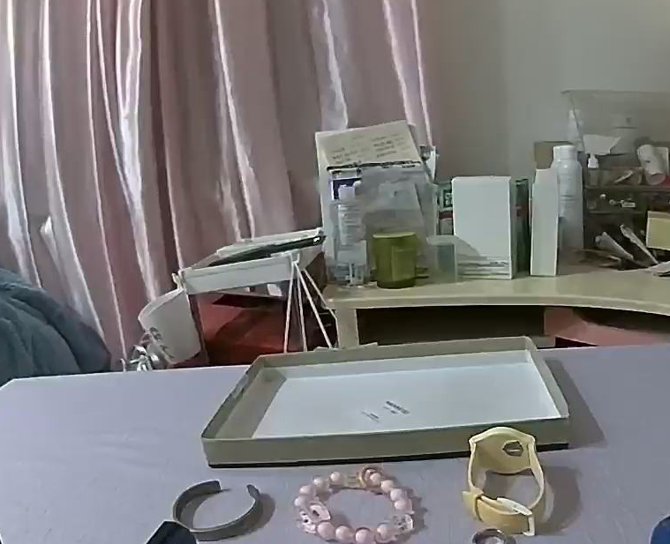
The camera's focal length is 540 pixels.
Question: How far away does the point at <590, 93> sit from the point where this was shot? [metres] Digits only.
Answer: 1.150

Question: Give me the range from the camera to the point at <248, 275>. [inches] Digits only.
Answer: 36.2

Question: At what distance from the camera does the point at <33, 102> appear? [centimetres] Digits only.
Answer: 132.8

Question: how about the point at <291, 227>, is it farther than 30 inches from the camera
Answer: Yes.

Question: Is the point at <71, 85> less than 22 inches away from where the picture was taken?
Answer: No.

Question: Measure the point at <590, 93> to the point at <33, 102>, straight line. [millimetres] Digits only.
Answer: 1453

